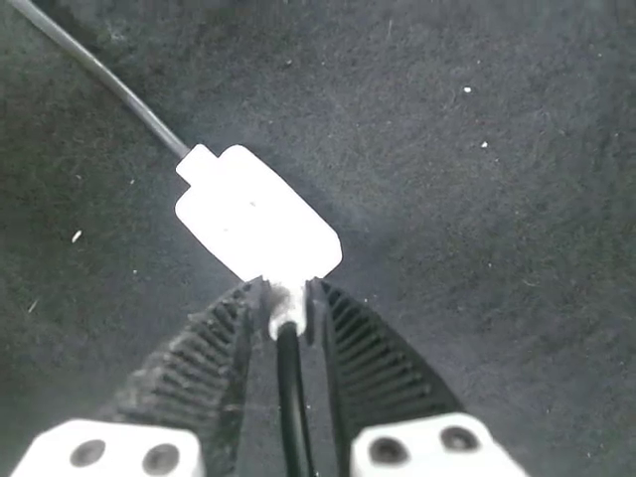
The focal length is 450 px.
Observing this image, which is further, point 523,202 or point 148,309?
point 148,309

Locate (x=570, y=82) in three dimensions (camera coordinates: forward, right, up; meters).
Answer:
(0.127, 0.072, 0.042)

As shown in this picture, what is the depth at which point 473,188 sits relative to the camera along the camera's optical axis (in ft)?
0.463

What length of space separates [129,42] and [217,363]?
0.091m

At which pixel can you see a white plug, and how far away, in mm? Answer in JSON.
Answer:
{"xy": [256, 222], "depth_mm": 138}

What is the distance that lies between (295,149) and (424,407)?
0.271ft

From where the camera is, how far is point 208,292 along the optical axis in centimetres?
16.1

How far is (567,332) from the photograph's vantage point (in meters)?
0.163

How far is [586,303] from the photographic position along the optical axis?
15.7 centimetres

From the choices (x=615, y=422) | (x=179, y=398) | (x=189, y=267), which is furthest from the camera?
(x=615, y=422)

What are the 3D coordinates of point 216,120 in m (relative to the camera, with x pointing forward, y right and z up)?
(0.135, -0.029, 0.033)

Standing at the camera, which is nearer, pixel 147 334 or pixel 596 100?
pixel 596 100

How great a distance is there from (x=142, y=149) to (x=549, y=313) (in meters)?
0.147

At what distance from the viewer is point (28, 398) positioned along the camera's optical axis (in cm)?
18.5

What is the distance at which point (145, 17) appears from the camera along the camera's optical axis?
0.405 ft

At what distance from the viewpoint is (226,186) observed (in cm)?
13.9

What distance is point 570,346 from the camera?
16.5cm

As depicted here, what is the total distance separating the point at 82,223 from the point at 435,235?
11.7 cm
